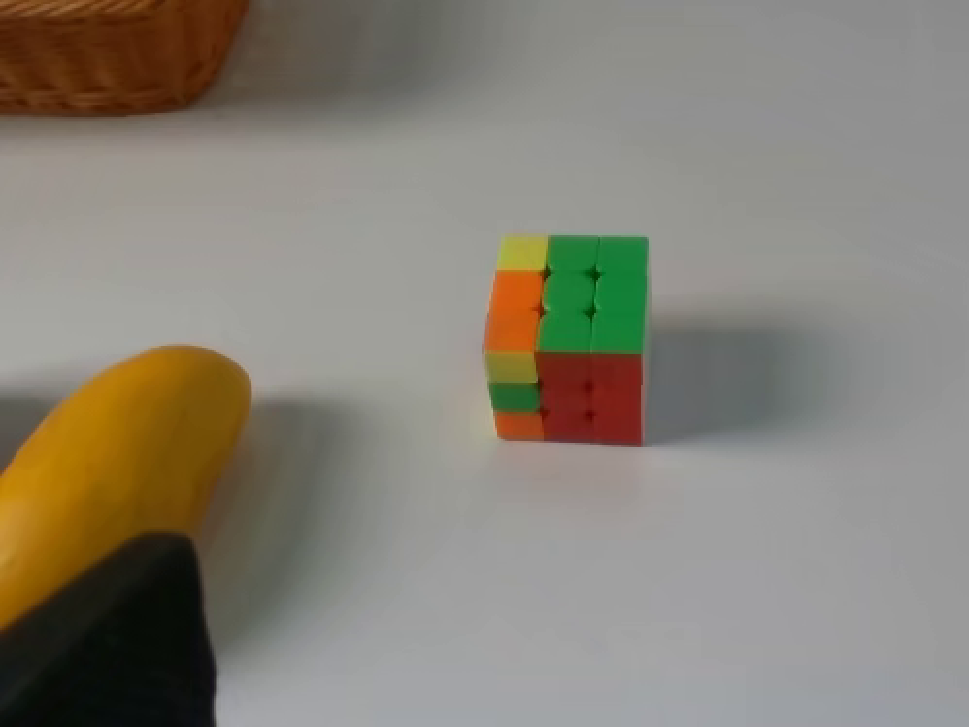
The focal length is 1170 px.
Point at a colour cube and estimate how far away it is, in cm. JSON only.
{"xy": [568, 356], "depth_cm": 39.2}
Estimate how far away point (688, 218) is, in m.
0.512
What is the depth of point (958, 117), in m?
0.549
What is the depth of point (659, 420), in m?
0.444
